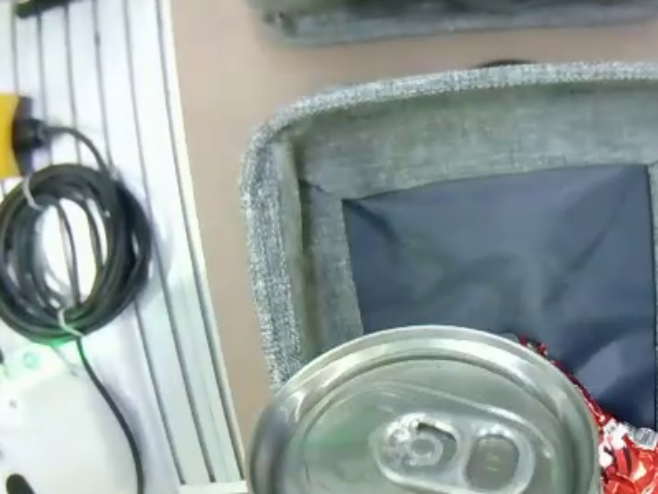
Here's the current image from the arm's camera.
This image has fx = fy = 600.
Say which is more distant from the camera: point 27,258 or point 634,430.
Point 27,258 is the farther one.
hey which is further back, point 247,30 or point 116,119
Point 116,119 is more distant.
Range to point 42,14?
Approximately 474 millimetres.
Need the closer of point 159,311 and point 624,187 to the camera.
That would be point 624,187.
Give an estimate of the distance between point 634,430 and point 624,187.
roughly 126 millimetres
How far apart are point 159,311 and point 116,119 in real space, point to point?
roughly 164 millimetres
